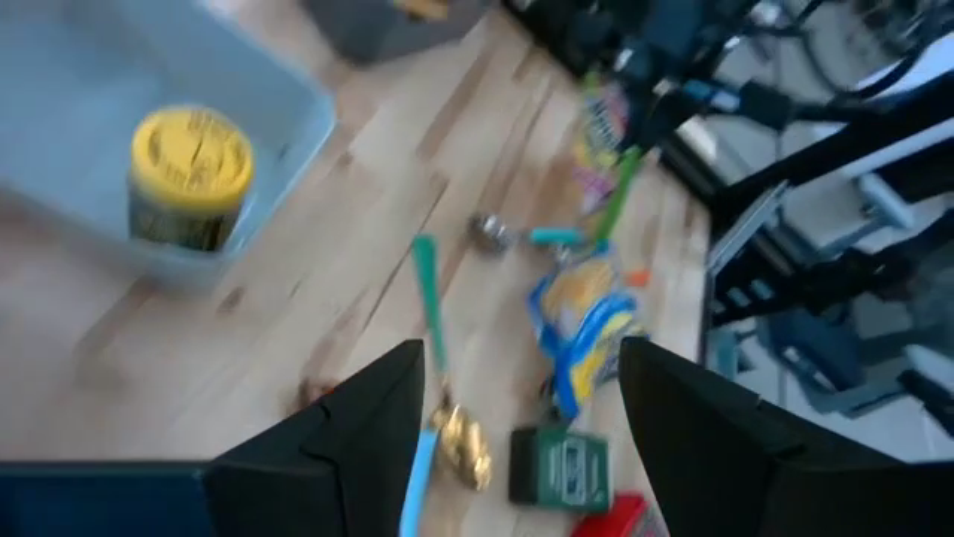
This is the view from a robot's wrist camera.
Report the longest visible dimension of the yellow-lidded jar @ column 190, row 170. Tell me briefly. It measures roughly 2.7 inches.
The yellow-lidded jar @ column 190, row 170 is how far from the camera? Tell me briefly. 8.3 inches.
